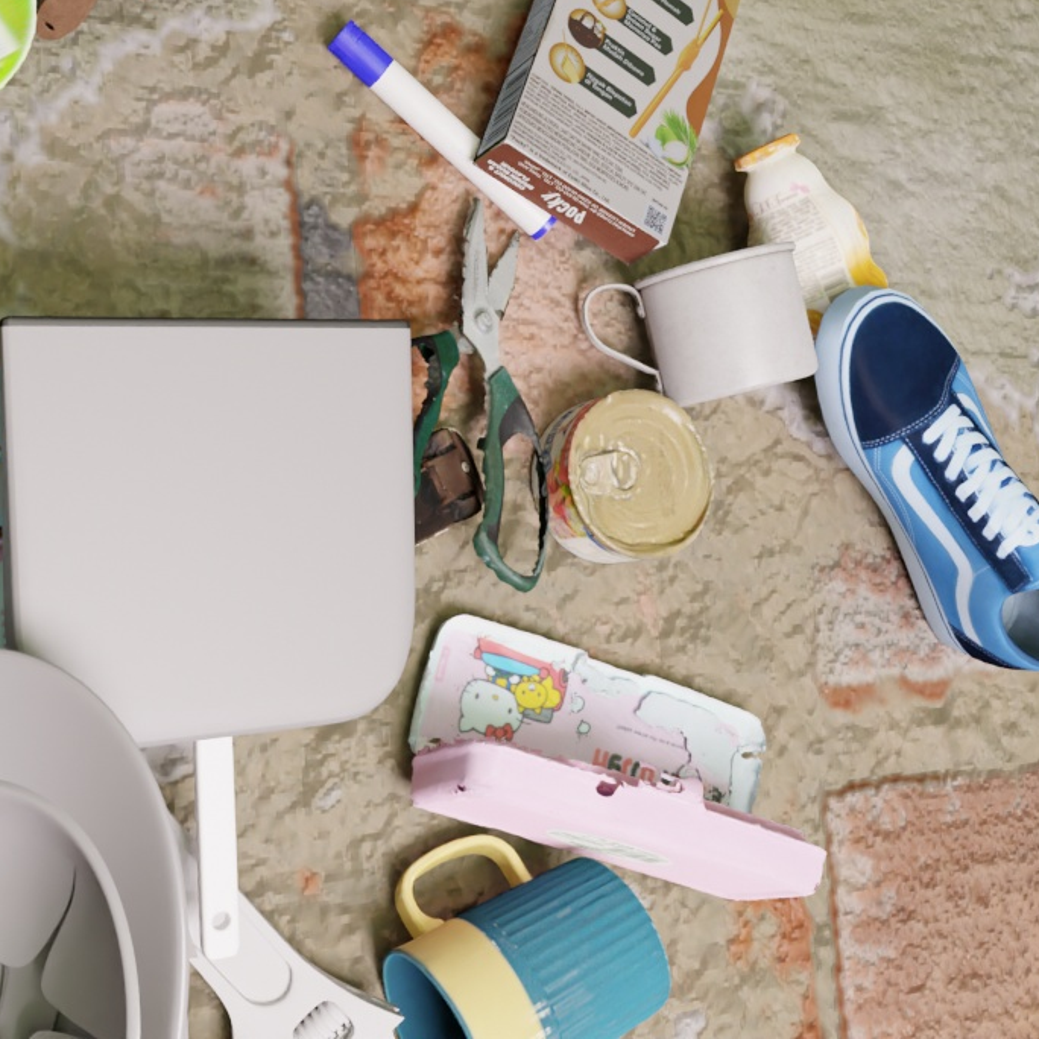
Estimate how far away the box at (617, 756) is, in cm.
67.2
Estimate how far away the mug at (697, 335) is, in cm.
71.8
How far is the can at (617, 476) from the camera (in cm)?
70.5
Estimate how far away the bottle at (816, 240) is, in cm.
75.7
